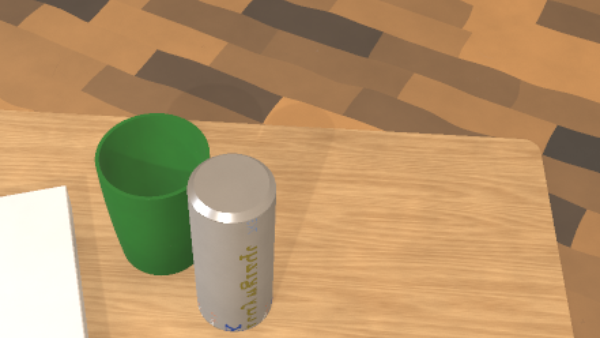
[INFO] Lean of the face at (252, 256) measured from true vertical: 0°
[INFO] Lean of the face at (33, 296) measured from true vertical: 90°
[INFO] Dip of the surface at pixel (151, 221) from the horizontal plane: 88°
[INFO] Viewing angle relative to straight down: 40°
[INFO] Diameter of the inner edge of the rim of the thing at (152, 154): 7.1 centimetres
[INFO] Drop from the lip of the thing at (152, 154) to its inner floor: 9.6 centimetres
